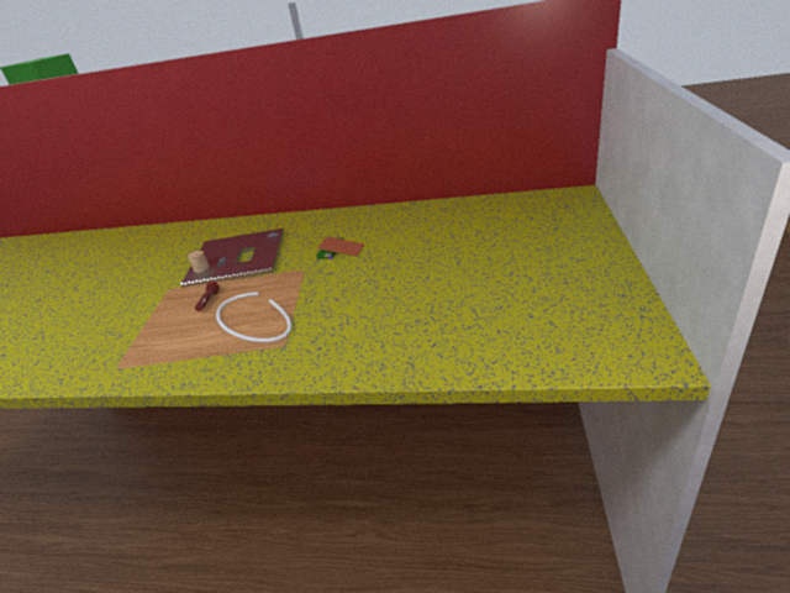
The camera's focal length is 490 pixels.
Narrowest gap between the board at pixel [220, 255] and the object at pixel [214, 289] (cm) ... 4
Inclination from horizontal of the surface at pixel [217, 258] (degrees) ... 4
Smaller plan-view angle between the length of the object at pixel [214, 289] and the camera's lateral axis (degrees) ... 85
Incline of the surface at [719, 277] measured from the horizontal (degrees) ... 90
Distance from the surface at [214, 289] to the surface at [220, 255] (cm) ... 17
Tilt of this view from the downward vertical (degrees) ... 57
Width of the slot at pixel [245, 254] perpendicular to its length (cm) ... 4
